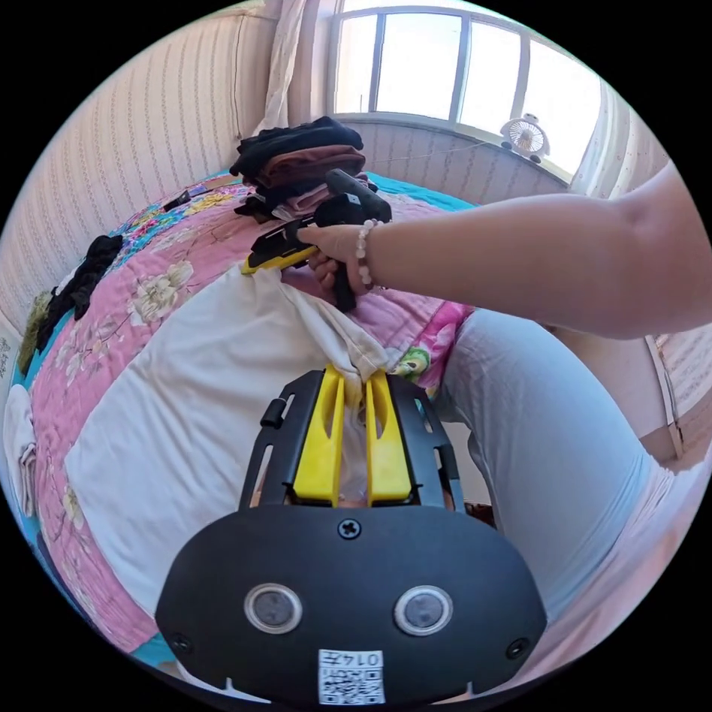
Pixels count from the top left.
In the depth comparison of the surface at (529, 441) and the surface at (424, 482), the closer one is the surface at (424, 482).
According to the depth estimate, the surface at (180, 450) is 16.5 cm from the camera.
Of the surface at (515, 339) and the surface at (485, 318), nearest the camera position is the surface at (515, 339).
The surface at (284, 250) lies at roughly 26.3 cm from the camera.
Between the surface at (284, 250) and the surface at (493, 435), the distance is 36.3 cm.
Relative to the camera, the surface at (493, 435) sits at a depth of 21.5 cm.
